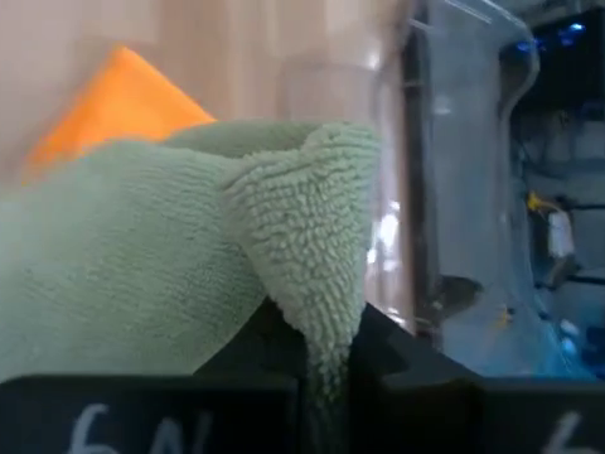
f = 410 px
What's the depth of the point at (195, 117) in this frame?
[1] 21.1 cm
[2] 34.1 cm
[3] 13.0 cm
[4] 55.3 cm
[1] 21.1 cm
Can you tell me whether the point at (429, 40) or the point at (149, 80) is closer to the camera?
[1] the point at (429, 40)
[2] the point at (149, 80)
[2] the point at (149, 80)
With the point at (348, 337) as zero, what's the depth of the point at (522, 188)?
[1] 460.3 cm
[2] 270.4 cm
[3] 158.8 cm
[2] 270.4 cm
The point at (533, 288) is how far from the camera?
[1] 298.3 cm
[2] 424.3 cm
[1] 298.3 cm
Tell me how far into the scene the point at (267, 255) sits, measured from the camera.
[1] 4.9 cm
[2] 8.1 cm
[2] 8.1 cm
